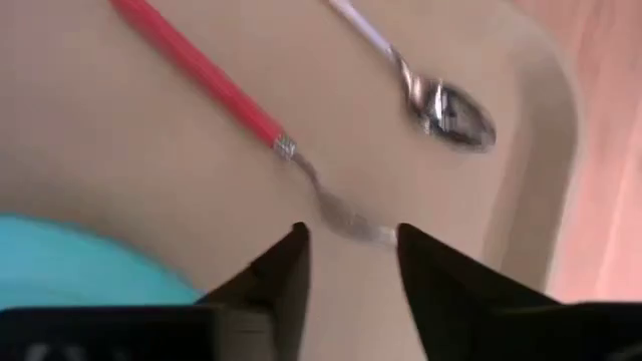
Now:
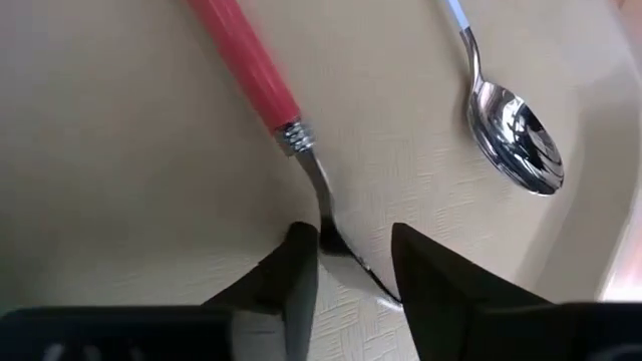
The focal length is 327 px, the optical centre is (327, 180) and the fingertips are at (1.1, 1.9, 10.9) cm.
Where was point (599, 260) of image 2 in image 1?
[555, 191]
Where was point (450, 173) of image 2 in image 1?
[408, 150]
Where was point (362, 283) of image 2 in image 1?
[359, 233]
